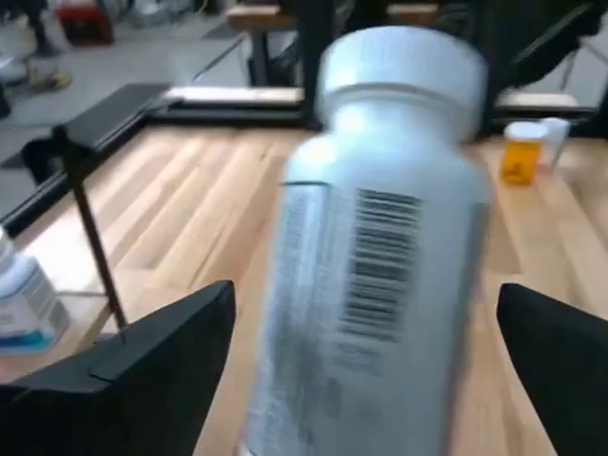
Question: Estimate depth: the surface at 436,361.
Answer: 8.9 cm

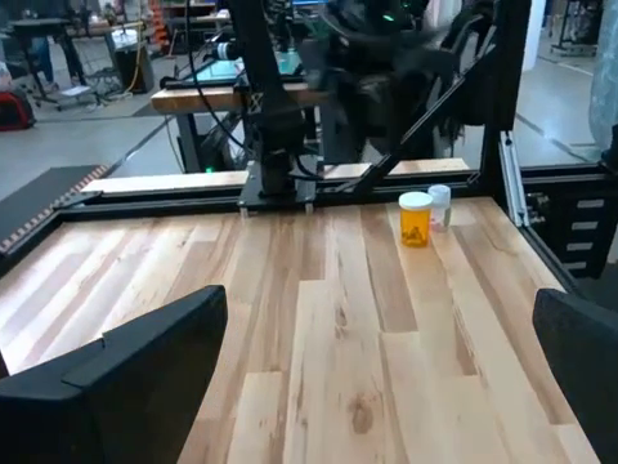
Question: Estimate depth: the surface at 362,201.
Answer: 71.1 cm

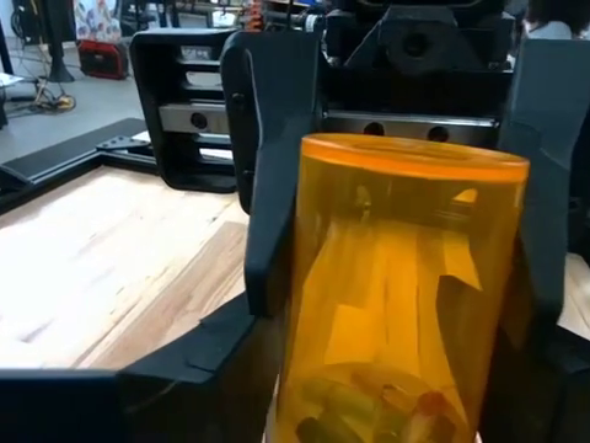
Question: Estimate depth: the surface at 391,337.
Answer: 6.5 cm

